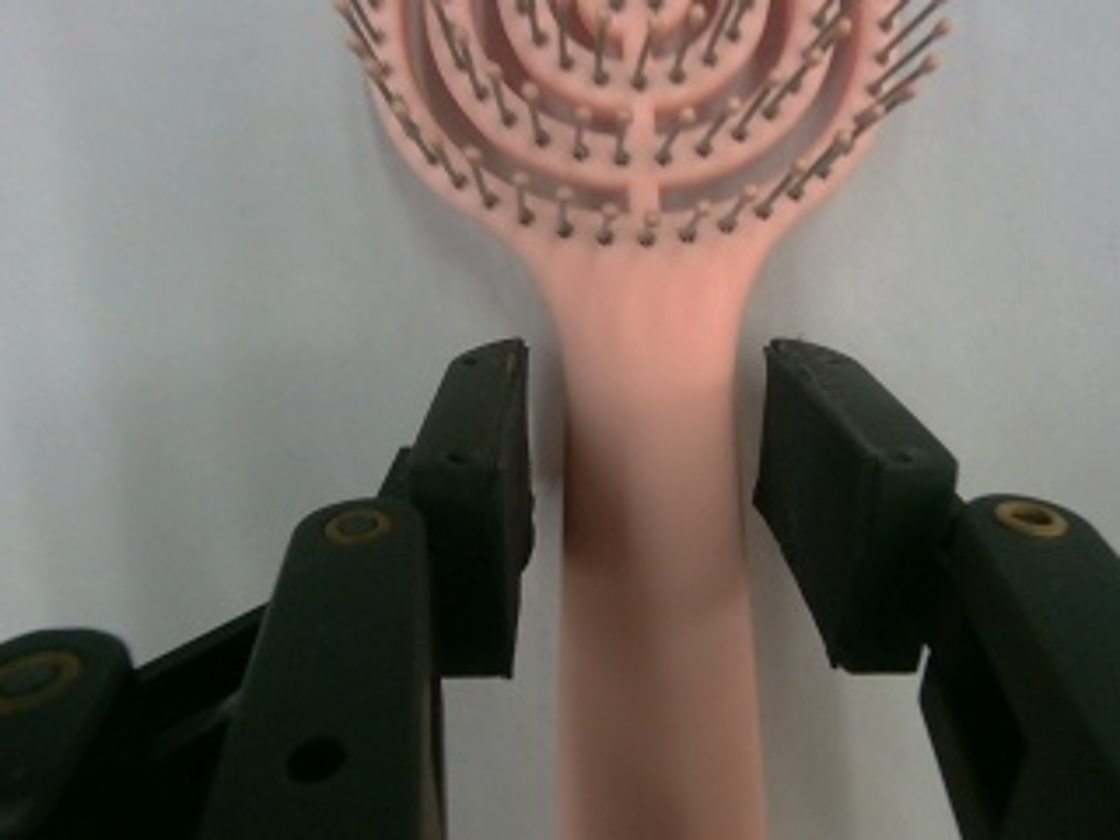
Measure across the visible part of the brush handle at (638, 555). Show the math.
Actual size ≈ 2.2 cm
Edges: (565, 556), (743, 554)
Size in pixels = √((743 - 565)² + (556 - 554)²) = 178 px
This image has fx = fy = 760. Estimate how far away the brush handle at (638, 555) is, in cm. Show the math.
Depth = focal length · actual size / size in pixels = 760 · 2.2 / 178 = 9.4 cm
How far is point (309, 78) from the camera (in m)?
0.11
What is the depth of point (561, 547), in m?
0.10
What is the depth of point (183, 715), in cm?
6.2
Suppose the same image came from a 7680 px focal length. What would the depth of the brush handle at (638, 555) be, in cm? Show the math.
Depth = focal length · actual size / size in pixels = 7680 · 2.2 / 178 = 94.9 cm
